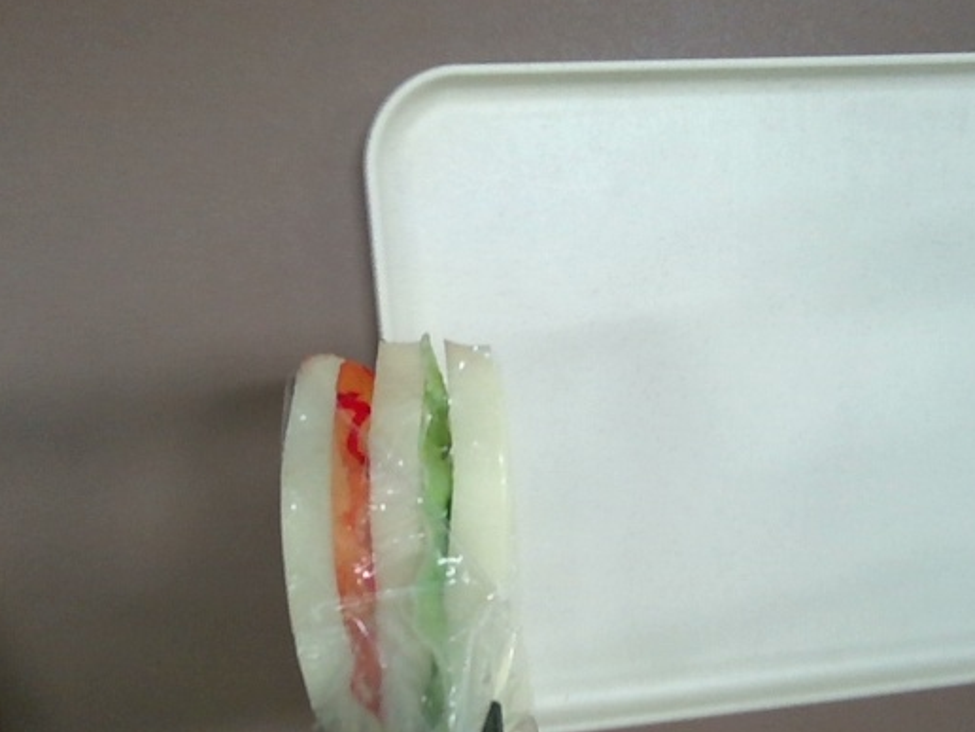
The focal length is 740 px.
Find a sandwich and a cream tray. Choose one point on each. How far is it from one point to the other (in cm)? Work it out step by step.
Sandwich: pixel (399, 538), depth ≈ 15.7 cm
Cream tray: pixel (752, 369), depth ≈ 30.3 cm
Difference across the image ≈ 13.4 cm
Depth difference = 30.3 - 15.7 = 14.6 cm
Distance = √(difference across the image² + depth difference²) = √(13.4² + 14.6²) = 19.8 cm
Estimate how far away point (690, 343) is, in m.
0.30
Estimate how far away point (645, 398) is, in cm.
30.0
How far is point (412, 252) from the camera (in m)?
0.27
